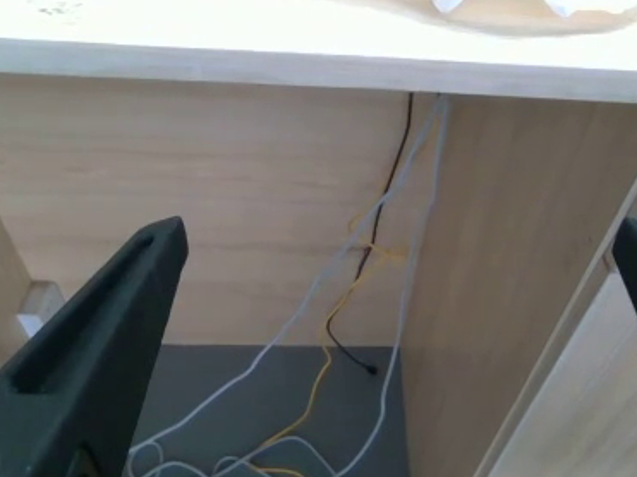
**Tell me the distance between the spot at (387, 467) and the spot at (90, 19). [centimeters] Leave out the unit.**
97.7

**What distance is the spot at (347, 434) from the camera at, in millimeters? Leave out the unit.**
1104

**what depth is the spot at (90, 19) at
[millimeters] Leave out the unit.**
279

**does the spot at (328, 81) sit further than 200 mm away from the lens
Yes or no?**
yes

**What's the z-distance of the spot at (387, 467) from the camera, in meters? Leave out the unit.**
1.064

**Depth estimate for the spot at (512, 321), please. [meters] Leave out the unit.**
0.547

